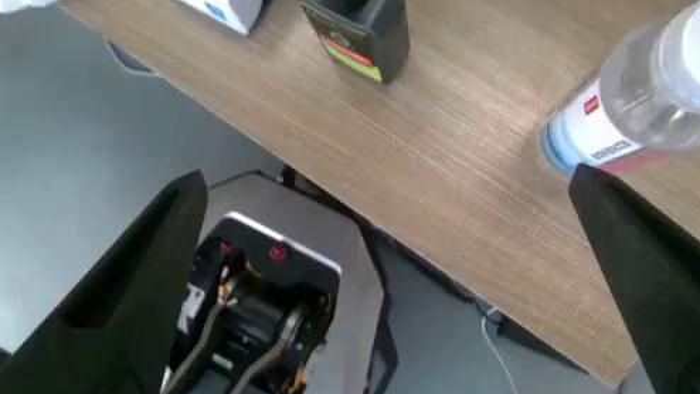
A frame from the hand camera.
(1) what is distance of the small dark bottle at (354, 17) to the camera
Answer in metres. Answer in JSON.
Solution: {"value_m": 0.290}
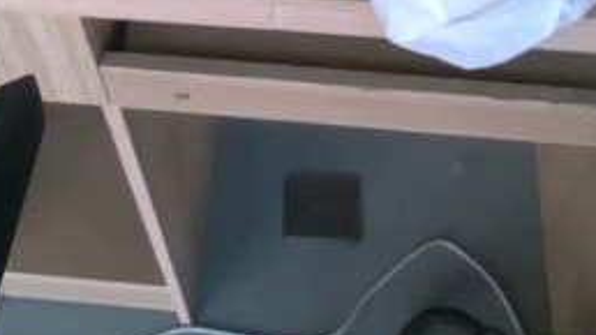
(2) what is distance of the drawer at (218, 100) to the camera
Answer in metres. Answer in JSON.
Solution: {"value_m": 0.513}
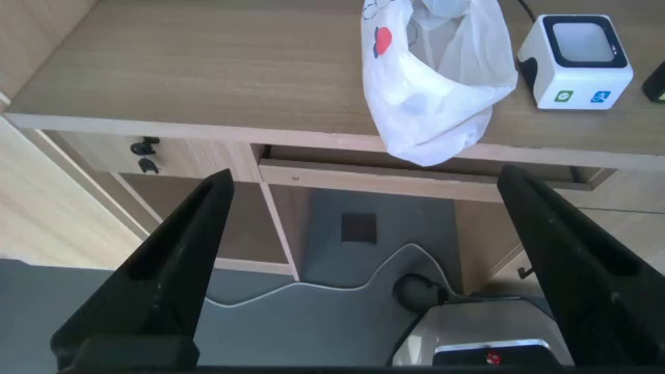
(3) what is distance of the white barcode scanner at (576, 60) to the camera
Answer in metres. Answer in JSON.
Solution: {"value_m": 0.395}
